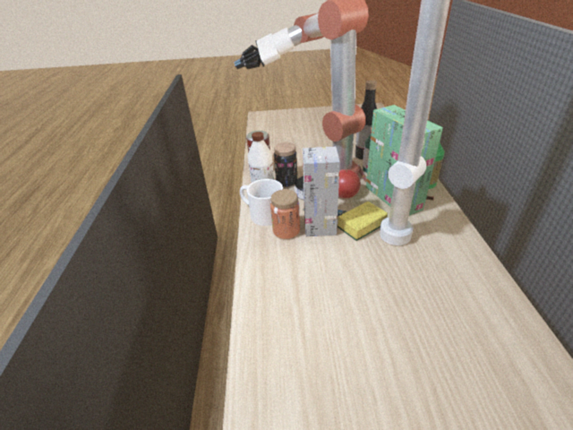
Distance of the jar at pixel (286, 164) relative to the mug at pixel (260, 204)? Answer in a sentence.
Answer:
The real-world distance between the mug at pixel (260, 204) and the jar at pixel (286, 164) is approximately 175 millimetres.
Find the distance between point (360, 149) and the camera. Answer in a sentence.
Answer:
Relative to the camera, point (360, 149) sits at a depth of 1094 millimetres.
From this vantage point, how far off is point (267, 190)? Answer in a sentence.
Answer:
Looking through the camera, point (267, 190) is about 913 millimetres away.
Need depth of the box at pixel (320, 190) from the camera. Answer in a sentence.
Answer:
Relative to the camera, the box at pixel (320, 190) sits at a depth of 757 millimetres.
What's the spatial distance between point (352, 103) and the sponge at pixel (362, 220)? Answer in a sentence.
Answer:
The 3D distance between point (352, 103) and the sponge at pixel (362, 220) comes to 300 millimetres.
